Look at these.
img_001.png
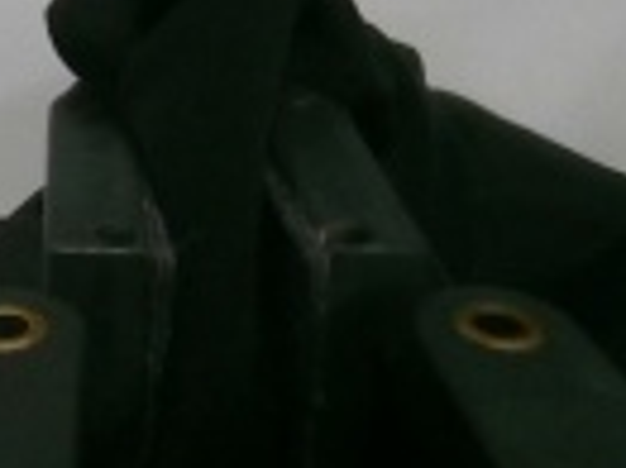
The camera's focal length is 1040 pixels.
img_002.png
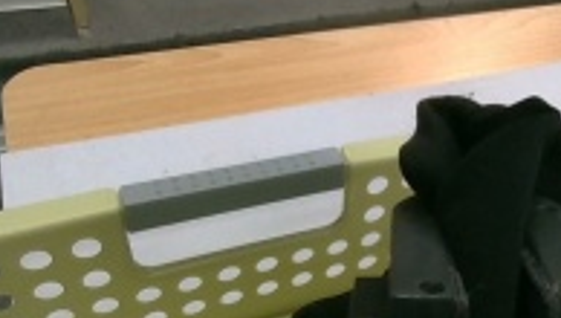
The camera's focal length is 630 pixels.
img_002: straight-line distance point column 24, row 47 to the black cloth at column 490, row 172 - 141 cm.
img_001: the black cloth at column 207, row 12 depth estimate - 11 cm.
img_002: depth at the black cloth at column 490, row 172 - 10 cm.
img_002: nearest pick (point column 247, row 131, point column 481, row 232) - Point column 481, row 232.
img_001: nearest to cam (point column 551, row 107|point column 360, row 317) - Point column 360, row 317.
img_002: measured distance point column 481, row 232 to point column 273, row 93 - 33 cm.
